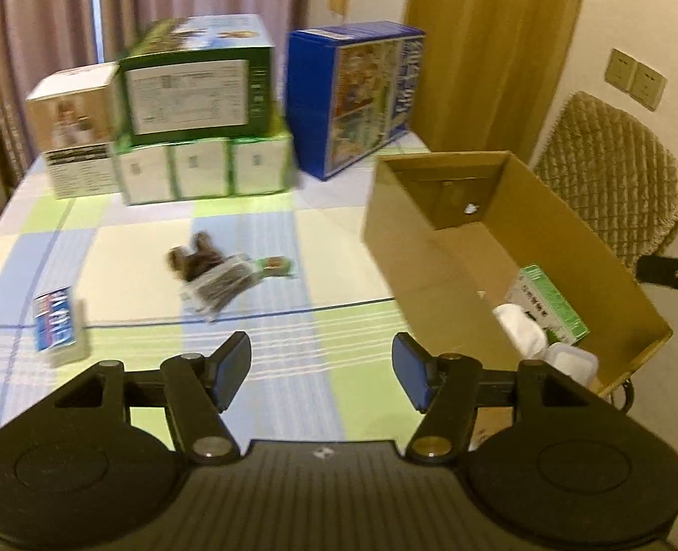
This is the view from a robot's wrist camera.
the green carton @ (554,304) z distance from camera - 38.5 cm.
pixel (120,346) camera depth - 34.8 cm.
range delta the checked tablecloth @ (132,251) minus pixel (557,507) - 39.3 cm.
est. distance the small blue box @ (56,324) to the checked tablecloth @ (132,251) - 15.2 cm.
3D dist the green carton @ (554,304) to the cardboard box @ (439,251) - 18.2 cm.
